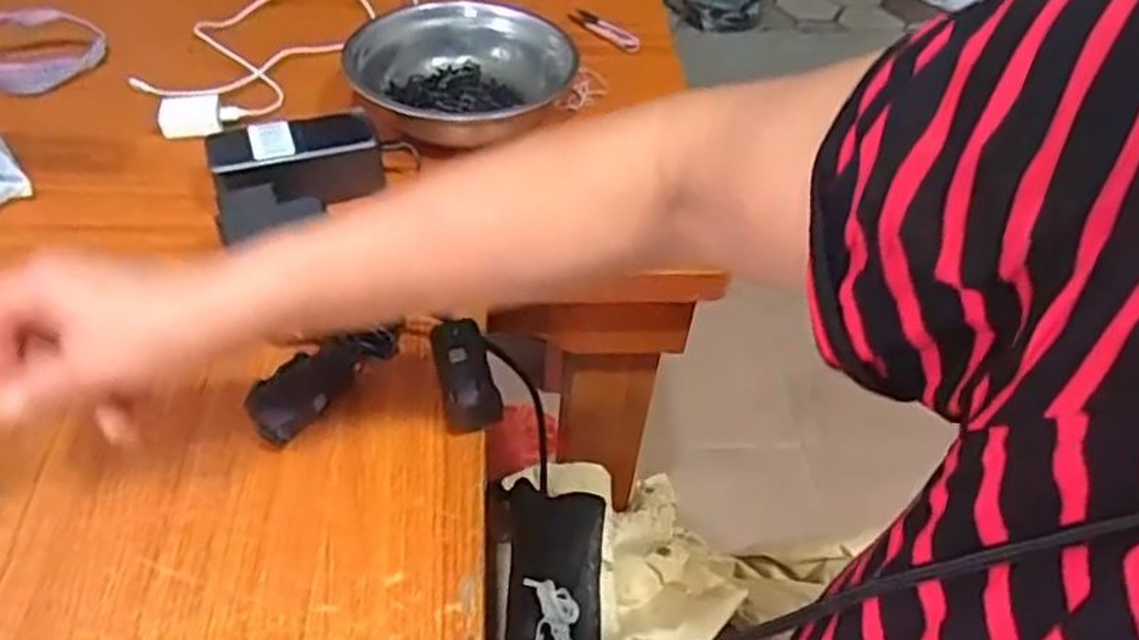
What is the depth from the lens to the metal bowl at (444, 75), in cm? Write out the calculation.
Edges: (352, 92), (578, 54)
True span parallel to the image plane ~ 20.4 cm
Apparent span = sqrt((578 - 352)**2 + (92 - 54)**2) = 229 px
Focal length ~ 810 px
Depth = focal length * true span / apparent span = 810 * 20.4 / 229 = 72.2 cm
